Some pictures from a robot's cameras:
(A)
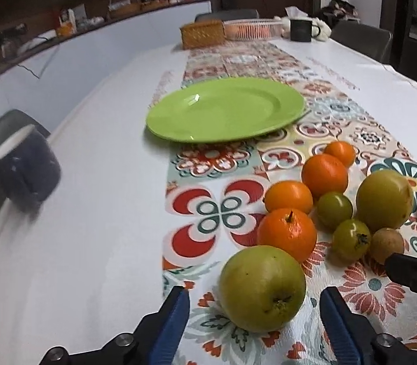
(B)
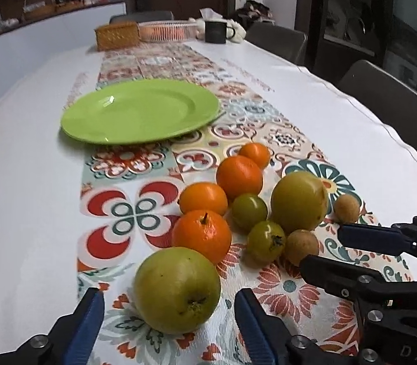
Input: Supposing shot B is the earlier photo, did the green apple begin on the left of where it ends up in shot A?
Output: yes
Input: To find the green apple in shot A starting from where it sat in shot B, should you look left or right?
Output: right
